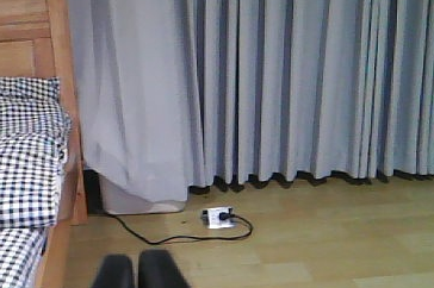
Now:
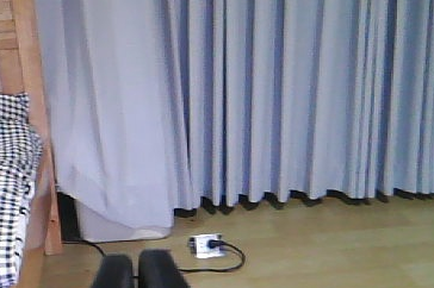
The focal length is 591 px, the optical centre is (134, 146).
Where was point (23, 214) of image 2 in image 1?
[58, 175]
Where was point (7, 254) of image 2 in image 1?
[48, 200]
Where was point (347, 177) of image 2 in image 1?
[350, 159]
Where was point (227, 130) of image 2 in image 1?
[238, 113]
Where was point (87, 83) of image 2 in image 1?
[112, 69]
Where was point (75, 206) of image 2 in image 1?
[99, 181]
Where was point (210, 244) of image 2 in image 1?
[221, 216]
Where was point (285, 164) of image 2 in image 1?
[292, 147]
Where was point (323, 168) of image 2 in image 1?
[328, 150]
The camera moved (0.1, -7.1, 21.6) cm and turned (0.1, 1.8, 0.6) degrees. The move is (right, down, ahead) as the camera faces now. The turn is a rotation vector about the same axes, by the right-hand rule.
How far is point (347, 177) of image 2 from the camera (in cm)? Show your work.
In image 1: (350, 159)
Lens distortion: small
With the camera's turn undone = (350, 159) rotated by (-0.1, -1.8, -0.6) degrees = (329, 158)
Disparity in y = 158 - 177 = -19 px
Pixels from centre = 158 - 146 = 12 px
Depth = (focal length * move down - pixels from centre * move ahead) / disparity = (591 * (-7.1) - 12 * 21.6) / (-19) = (-4196.1 - 259.2) / (-19) = -4455.3 / (-19) = 234.5 cm
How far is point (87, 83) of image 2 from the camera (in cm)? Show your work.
In image 1: (112, 69)
Lens distortion: small
With the camera's turn undone = (112, 69) rotated by (-0.1, -1.8, -0.6) degrees = (93, 70)
Disparity in y = 70 - 83 = -13 px
Pixels from centre = 70 - 146 = -76 px
Depth = (focal length * move down - pixels from centre * move ahead) / disparity = (591 * (-7.1) - (-76) * 21.6) / (-13) = (-4196.1 - (-1641.6)) / (-13) = -2554.5 / (-13) = 196.5 cm
